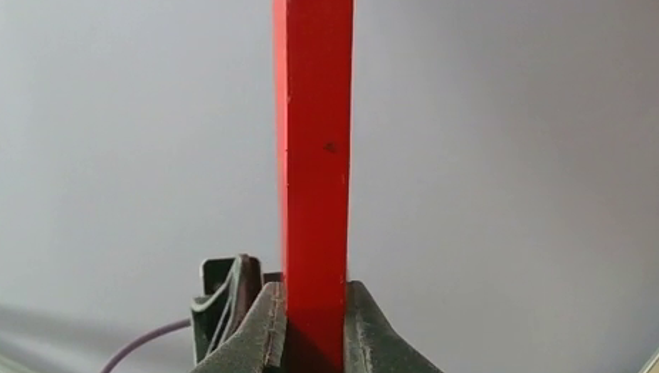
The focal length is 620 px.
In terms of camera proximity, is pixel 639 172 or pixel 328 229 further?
pixel 639 172

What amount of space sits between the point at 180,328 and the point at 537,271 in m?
0.445

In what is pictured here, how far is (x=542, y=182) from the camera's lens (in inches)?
27.19

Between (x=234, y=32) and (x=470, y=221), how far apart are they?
1.110 feet

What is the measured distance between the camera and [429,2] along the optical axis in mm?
653

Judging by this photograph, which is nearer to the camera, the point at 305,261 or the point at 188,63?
the point at 305,261

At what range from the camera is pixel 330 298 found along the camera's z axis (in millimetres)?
108

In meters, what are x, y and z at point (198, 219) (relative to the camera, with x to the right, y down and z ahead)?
(-0.159, 0.041, 0.749)

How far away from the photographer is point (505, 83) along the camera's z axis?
0.666 m

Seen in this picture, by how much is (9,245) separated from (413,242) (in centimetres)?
52.1

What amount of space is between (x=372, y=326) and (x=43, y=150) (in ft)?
2.425

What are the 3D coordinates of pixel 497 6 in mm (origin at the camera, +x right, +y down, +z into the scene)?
(171, -183, 646)

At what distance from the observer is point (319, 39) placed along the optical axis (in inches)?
3.87

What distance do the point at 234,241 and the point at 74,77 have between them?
0.868ft

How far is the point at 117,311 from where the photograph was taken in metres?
0.800

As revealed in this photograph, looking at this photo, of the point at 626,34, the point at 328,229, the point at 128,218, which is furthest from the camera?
the point at 128,218

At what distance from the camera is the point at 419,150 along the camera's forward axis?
2.289ft

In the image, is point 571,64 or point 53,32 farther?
point 53,32

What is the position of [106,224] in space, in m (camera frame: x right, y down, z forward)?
(-0.279, 0.048, 0.767)

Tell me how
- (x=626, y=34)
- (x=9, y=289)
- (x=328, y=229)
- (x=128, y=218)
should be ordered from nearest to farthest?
1. (x=328, y=229)
2. (x=626, y=34)
3. (x=128, y=218)
4. (x=9, y=289)

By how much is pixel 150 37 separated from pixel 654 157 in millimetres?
564

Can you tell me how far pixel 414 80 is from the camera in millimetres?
677

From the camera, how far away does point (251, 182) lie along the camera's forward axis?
726mm
